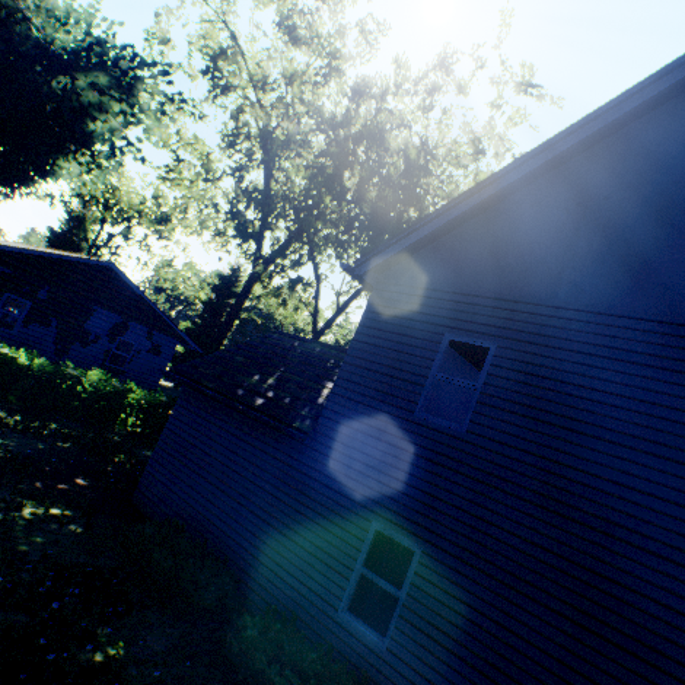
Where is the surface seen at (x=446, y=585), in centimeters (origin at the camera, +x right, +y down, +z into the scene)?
(156, 360, 666)

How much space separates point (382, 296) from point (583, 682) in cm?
698

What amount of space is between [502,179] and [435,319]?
2738 millimetres

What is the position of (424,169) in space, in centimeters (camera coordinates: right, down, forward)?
(436, -889, 2416)

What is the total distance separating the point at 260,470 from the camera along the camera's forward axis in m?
9.92

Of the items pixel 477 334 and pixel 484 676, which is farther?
pixel 477 334

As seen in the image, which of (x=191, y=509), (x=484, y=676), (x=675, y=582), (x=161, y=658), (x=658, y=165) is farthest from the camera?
(x=191, y=509)

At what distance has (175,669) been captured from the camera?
253 inches

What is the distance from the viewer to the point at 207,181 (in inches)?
975

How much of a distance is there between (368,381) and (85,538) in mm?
6248

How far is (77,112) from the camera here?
23.4 m

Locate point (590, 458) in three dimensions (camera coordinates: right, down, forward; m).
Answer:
(3.44, 1.60, 6.09)

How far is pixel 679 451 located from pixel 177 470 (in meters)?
10.4

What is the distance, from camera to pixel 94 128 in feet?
74.9

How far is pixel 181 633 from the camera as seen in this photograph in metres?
7.32

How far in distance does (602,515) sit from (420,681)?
350cm

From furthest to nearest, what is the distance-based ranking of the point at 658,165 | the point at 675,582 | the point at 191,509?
1. the point at 191,509
2. the point at 658,165
3. the point at 675,582

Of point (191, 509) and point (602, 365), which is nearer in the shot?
point (602, 365)

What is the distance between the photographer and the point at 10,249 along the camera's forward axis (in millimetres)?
21089

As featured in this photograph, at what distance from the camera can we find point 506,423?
7006 millimetres

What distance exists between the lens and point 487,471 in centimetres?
691

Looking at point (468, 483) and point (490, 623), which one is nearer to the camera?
point (490, 623)

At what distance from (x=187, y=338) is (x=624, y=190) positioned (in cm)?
2405
